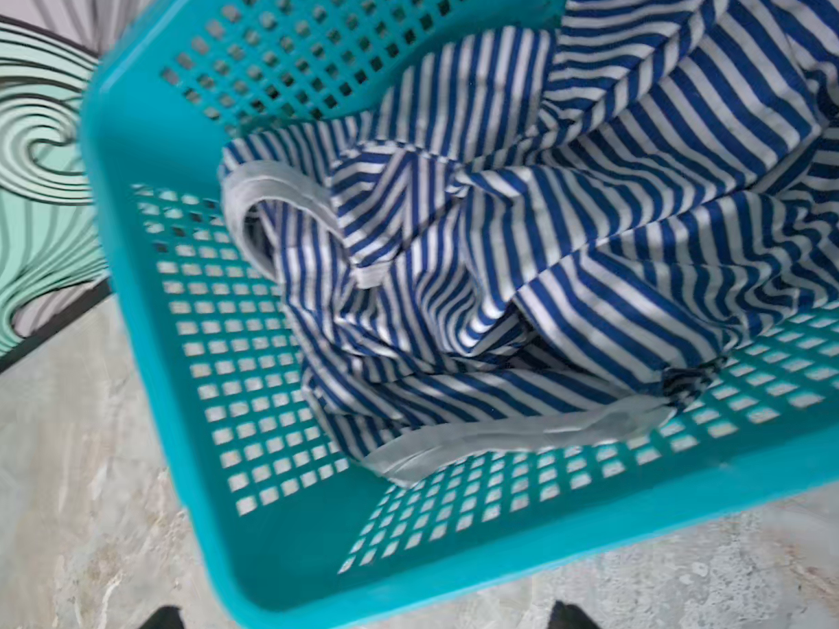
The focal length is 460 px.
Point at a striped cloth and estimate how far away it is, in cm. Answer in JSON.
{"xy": [603, 191], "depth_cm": 18.0}
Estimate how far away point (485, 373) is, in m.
0.220
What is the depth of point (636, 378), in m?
0.170
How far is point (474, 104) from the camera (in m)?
0.228
